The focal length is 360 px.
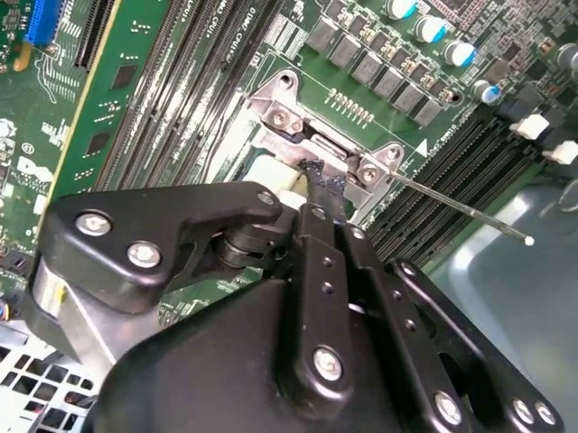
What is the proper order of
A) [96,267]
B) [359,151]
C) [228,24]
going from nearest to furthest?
[96,267] < [228,24] < [359,151]

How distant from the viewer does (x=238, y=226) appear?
10.7cm

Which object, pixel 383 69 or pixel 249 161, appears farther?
pixel 249 161

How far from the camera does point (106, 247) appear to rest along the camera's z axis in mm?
66

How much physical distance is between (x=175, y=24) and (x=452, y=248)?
0.162m

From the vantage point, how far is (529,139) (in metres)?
0.139

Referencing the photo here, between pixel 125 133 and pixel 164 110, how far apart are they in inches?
0.78

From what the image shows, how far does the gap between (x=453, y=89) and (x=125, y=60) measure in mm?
124

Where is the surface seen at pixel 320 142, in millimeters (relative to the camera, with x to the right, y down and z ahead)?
(14, -30, 149)

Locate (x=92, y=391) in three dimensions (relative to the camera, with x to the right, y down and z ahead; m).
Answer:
(-0.139, 0.126, 0.252)

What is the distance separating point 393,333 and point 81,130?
0.119 metres

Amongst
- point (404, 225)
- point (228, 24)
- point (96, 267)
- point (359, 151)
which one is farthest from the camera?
point (404, 225)

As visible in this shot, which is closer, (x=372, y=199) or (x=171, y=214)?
(x=171, y=214)

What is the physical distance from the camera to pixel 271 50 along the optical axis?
136mm

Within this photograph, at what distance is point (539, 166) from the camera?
0.522 feet

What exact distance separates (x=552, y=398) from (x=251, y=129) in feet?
0.481

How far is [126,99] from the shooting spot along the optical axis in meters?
0.139

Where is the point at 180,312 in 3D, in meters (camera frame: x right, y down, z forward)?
(-0.064, 0.059, 0.214)

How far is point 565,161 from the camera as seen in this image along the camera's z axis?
13.8 centimetres

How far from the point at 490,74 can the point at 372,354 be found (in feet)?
0.394

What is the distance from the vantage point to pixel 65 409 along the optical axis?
23.6 centimetres

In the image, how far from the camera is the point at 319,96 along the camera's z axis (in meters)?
0.145

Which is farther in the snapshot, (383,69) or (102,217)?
(383,69)
